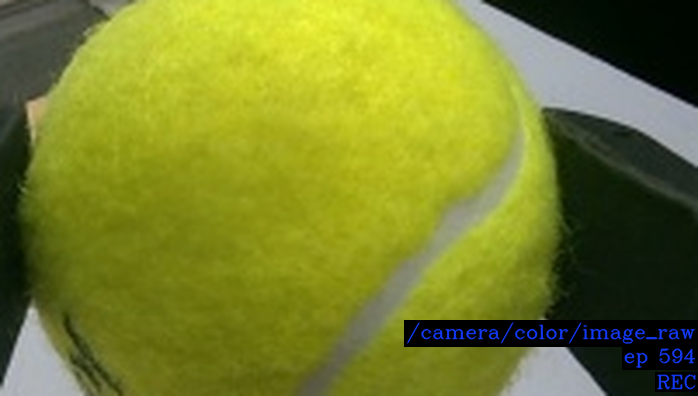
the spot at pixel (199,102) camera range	8 centimetres
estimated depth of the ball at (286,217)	8 centimetres
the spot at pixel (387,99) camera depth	8 centimetres
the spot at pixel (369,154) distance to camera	8 centimetres
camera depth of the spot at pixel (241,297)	8 centimetres
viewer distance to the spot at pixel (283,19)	8 centimetres
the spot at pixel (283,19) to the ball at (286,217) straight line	2 centimetres
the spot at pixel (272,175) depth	8 centimetres
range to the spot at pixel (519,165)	9 centimetres
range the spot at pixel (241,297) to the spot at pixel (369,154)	2 centimetres
